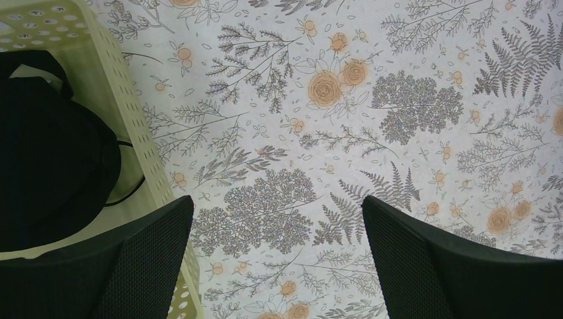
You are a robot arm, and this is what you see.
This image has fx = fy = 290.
<question>Which way, left or right, should the robot turn its wrist to bring the black garment at (x=61, y=156) to the middle of the picture?
(A) left
(B) right</question>
<answer>A</answer>
<question>Suppose the image is cut down the middle and the two halves trade places. Would the part of the pale green plastic basket at (x=53, y=26) then sit in the right-hand half?
(A) no
(B) yes</question>
<answer>B</answer>
